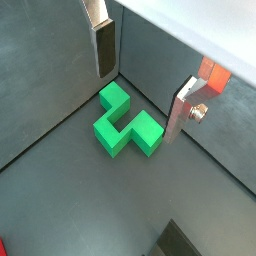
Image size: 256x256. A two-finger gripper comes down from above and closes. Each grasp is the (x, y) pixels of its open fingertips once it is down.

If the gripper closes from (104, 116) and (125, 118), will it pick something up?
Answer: Yes

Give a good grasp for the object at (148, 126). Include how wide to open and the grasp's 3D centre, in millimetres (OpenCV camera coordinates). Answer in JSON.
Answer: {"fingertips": [[121, 125], [138, 154]], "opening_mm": 65, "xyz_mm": [9, 17, 336]}

